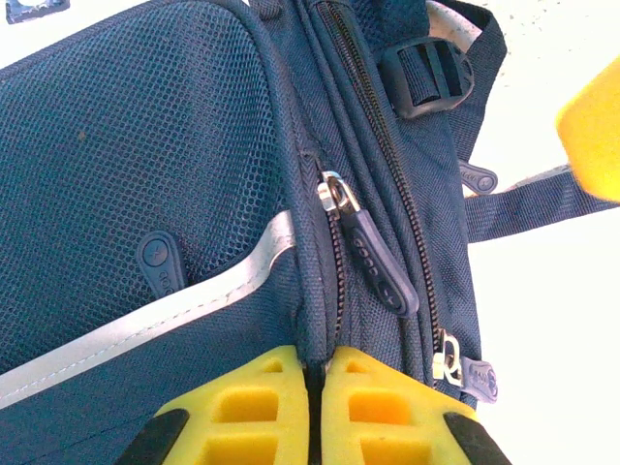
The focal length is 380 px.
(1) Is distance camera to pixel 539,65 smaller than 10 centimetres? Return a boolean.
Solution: false
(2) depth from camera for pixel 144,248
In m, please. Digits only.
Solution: 0.114
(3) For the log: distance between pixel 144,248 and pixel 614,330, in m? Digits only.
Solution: 0.220
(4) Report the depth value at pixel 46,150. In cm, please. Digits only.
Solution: 12.7
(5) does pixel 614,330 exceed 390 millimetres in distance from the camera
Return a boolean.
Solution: false
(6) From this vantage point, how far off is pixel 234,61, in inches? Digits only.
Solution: 4.4
